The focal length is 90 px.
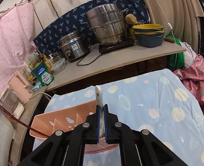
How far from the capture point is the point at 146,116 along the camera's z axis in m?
0.225

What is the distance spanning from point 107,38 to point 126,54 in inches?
7.44

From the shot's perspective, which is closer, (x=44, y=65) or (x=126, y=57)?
(x=126, y=57)

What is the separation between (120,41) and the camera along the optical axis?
596mm

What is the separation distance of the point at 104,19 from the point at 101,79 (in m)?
0.418

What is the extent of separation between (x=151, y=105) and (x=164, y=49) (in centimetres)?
41.5

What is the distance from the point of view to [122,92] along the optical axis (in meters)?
0.328

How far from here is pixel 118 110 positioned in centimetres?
27.7

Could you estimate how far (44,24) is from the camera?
0.788 m

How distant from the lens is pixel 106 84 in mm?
406

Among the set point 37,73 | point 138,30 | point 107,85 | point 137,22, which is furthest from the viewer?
point 137,22

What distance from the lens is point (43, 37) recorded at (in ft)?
2.692

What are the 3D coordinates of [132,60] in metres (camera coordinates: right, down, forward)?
(0.167, -0.121, 0.443)

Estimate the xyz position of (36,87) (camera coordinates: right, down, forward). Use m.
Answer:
(-0.559, 0.032, 0.598)

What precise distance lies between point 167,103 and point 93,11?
0.663m

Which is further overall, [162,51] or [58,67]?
[58,67]

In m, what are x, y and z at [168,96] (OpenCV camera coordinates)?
(0.233, 0.045, 0.239)

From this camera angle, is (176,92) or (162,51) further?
(162,51)

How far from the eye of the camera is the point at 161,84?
28.9 centimetres

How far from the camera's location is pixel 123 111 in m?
0.268

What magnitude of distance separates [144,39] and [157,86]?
356 millimetres

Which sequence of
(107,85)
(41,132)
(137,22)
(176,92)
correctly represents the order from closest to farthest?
(41,132) → (176,92) → (107,85) → (137,22)

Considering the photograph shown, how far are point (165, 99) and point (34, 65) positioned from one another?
1247 millimetres
